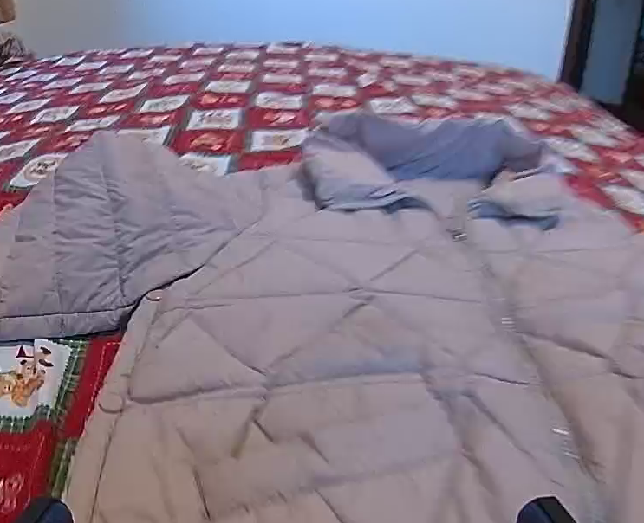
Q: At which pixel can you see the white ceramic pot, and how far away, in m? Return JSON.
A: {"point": null, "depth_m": null}
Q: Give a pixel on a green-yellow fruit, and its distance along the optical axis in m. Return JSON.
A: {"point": null, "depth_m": null}
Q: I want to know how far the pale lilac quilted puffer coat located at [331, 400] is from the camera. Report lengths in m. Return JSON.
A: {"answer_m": 0.269}
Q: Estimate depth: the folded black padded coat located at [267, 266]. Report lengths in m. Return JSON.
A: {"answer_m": null}
